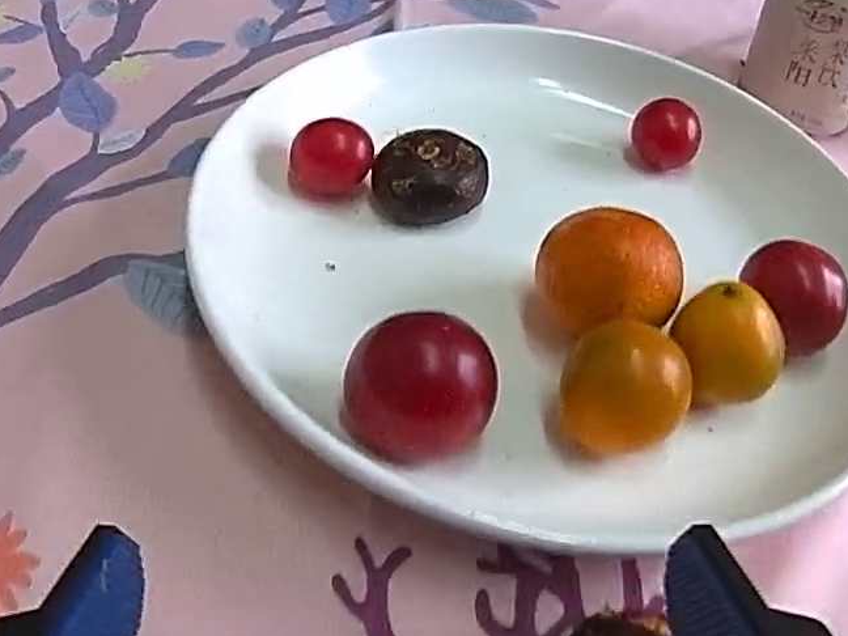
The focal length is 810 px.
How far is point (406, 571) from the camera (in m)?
0.205
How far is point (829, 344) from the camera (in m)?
0.257
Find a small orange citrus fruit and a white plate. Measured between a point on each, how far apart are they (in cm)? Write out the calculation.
Small orange citrus fruit: pixel (606, 263), depth ≈ 23.3 cm
White plate: pixel (293, 280), depth ≈ 26.4 cm
Gap across the image ≈ 9.6 cm
Depth gap = 26.4 − 23.3 = 3.1 cm
Distance = √(gap across the image² + depth gap²) = √(9.6² + 3.1²) = 10.1 cm
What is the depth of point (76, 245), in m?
0.278
